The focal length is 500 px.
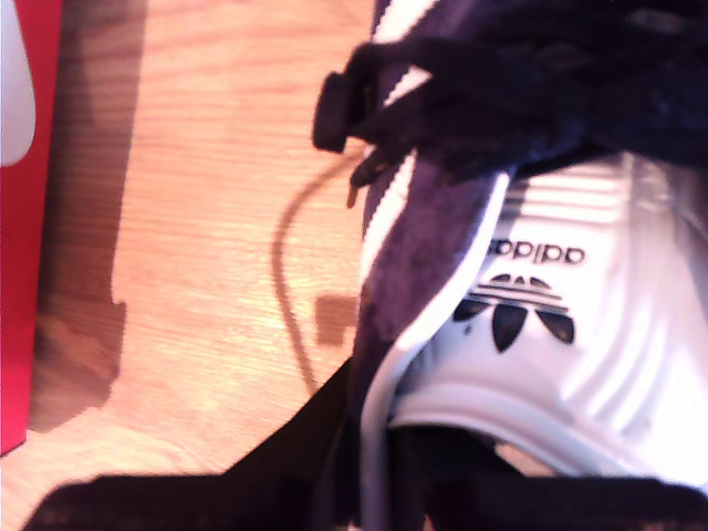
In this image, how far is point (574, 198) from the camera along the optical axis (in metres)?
0.09

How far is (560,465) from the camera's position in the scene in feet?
0.25

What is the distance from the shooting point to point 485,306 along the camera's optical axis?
85 millimetres

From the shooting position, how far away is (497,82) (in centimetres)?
8.3

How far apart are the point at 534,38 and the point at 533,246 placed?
35 mm

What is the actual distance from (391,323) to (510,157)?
0.110ft

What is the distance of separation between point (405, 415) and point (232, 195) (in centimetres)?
11.8

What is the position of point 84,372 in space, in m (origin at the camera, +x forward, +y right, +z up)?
(0.197, -0.107, -0.042)

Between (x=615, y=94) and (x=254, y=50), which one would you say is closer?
(x=615, y=94)

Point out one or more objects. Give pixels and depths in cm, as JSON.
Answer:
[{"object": "white tongue", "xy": [553, 333], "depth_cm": 8.2}]

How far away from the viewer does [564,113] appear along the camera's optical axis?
78 mm

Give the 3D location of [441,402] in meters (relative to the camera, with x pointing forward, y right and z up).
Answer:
(0.083, 0.013, -0.023)

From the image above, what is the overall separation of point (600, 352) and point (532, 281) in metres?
0.01

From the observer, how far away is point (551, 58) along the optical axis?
0.08 meters

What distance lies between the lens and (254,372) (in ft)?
0.61

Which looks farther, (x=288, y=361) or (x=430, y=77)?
(x=288, y=361)

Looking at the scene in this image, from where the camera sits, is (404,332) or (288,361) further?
(288,361)

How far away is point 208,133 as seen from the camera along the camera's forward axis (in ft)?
0.58
